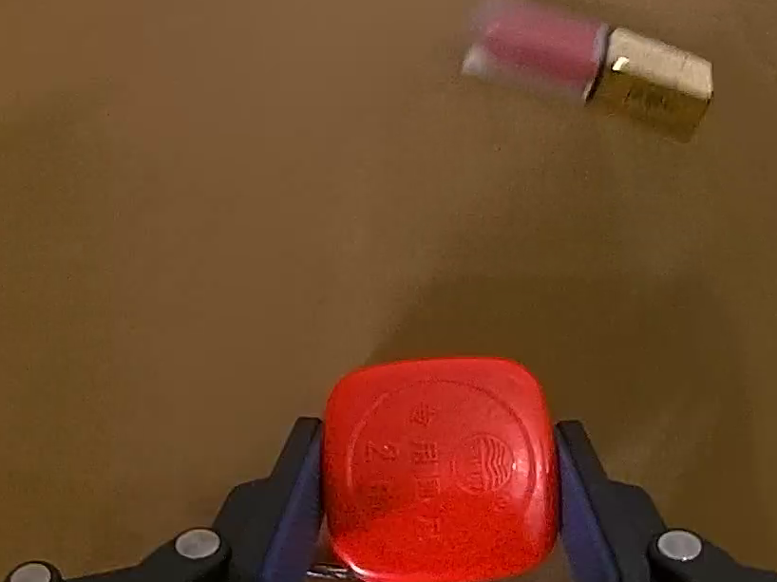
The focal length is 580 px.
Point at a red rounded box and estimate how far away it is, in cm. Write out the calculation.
Pixel: (439, 466)
Edge pixels: (323, 478), (555, 467)
Span in pixels = √((555 − 323)² + (478 − 467)²) = 232 px
Real span ≈ 4.3 cm
Depth = focal length × real span / span in pixels = 580 × 4.3 / 232 = 10.8 cm
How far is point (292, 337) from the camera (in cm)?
14.4
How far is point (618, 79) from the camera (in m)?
0.183
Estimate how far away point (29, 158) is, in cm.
16.5
